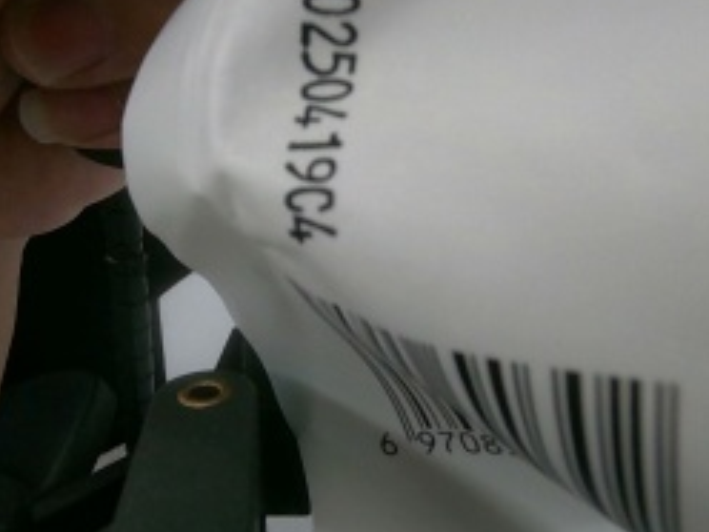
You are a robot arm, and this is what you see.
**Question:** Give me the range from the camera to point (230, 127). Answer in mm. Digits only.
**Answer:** 66

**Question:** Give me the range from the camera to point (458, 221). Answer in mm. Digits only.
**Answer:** 56

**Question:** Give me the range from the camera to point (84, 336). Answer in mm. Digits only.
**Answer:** 334

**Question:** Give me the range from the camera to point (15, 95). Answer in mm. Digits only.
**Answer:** 96

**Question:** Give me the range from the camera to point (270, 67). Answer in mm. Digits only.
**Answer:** 64

